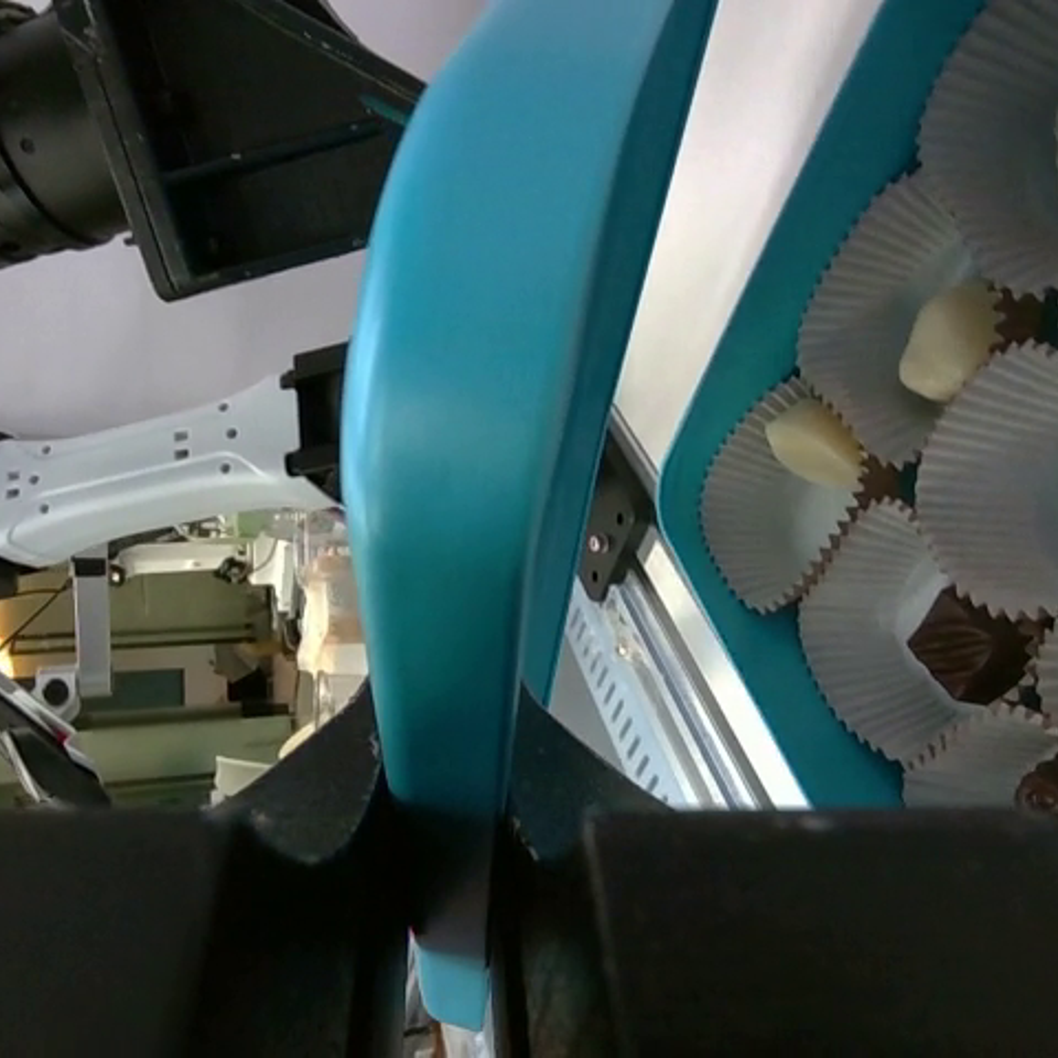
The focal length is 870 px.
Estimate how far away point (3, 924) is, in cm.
3.2
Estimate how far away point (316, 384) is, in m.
0.43
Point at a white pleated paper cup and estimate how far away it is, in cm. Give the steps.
Position in the image: (1043, 474)
Edge pixels: (1042, 347), (1042, 616)
Apparent span = 616 - 347 = 269 px
Actual span ~ 6.1 cm
Distance = focal length * actual span / apparent span = 870 * 6.1 / 269 = 19.7 cm
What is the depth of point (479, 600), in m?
0.07
